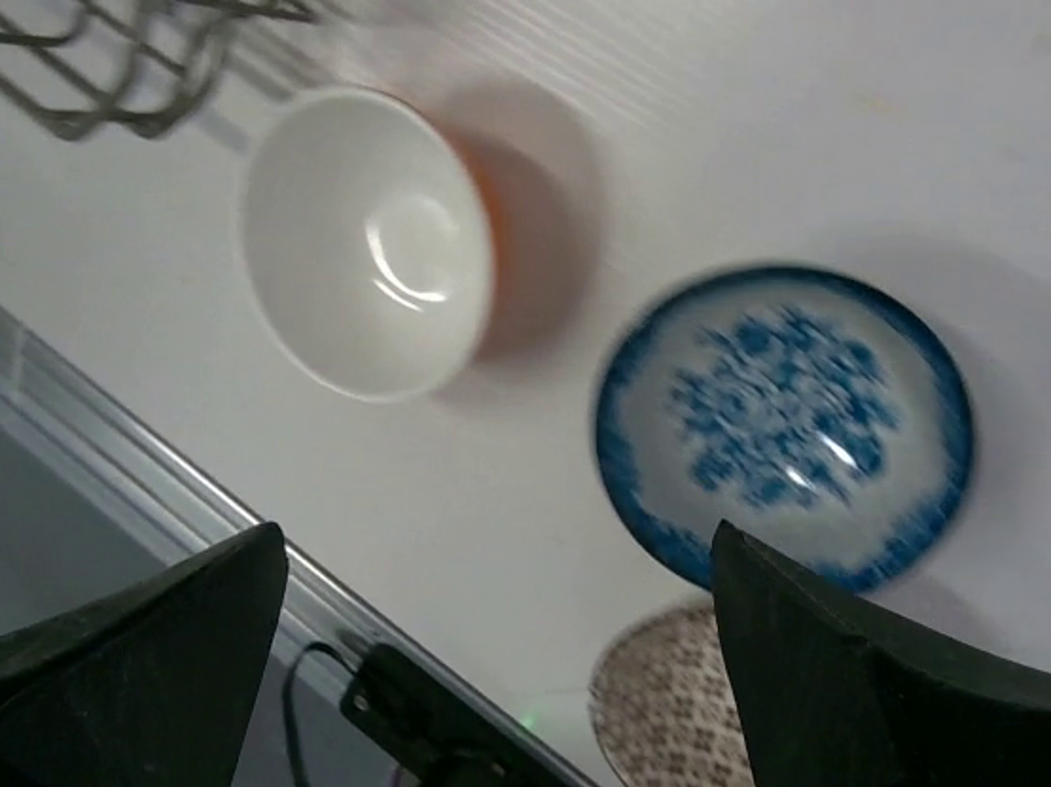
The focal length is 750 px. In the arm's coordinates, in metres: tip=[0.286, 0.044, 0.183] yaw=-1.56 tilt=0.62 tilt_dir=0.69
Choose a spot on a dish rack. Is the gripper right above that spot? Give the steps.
Dish rack: pixel (78, 65)
Going straight down, the gripper lands at: (674, 357)
Gap right in the picture ≈ -0.320 m
Gap up in the picture ≈ 0.108 m
Picture right, in the arm's axes = (cos(yaw), sin(yaw)) = (cos(-1.56), sin(-1.56)) = (0.011, -1.000)
Picture up, in the arm's axes = (-sin(yaw), cos(yaw)) = (1.000, 0.011)
Move = gap right · picture right + gap up · picture up = -0.320 · (0.011, -1.000) + 0.108 · (1.000, 0.011) = (0.104, 0.321) m
New position = tip + move = (0.286, 0.044) + (0.104, 0.321) = (0.390, 0.365) m
Distance to move = √(0.104² + 0.321²) = 0.337 m
Lined up (within 0.02 m)? 0.337 ≥ 0.02, so no
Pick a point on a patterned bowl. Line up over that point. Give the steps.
Patterned bowl: pixel (781, 402)
Going straight down, the gripper lands at: (674, 357)
Gap right in the picture ≈ 0.038 m
Gap up in the picture ≈ -0.017 m
Picture right, in the arm's axes = (cos(yaw), sin(yaw)) = (cos(-1.56), sin(-1.56)) = (0.011, -1.000)
Picture up, in the arm's axes = (-sin(yaw), cos(yaw)) = (1.000, 0.011)
Move = gap right · picture right + gap up · picture up = 0.038 · (0.011, -1.000) + (-0.017) · (1.000, 0.011) = (-0.017, -0.038) m
New position = tip + move = (0.286, 0.044) + (-0.017, -0.038) = (0.269, 0.006) m
Distance to move = √((-0.017)² + (-0.038)²) = 0.042 m
Lined up to begin with (within 0.02 m)? 0.042 ≥ 0.02, so no
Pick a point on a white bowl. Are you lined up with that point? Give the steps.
White bowl: pixel (364, 218)
Going straight down, the gripper lands at: (674, 357)
Gap right in the picture ≈ -0.145 m
Gap up in the picture ≈ 0.041 m
Picture right, in the arm's axes = (cos(yaw), sin(yaw)) = (cos(-1.56), sin(-1.56)) = (0.011, -1.000)
Picture up, in the arm's axes = (-sin(yaw), cos(yaw)) = (1.000, 0.011)
Move = gap right · picture right + gap up · picture up = -0.145 · (0.011, -1.000) + 0.041 · (1.000, 0.011) = (0.039, 0.145) m
New position = tip + move = (0.286, 0.044) + (0.039, 0.145) = (0.325, 0.189) m
Distance to move = √(0.039² + 0.145²) = 0.150 m
Lined up (within 0.02 m)? 0.150 ≥ 0.02, so no
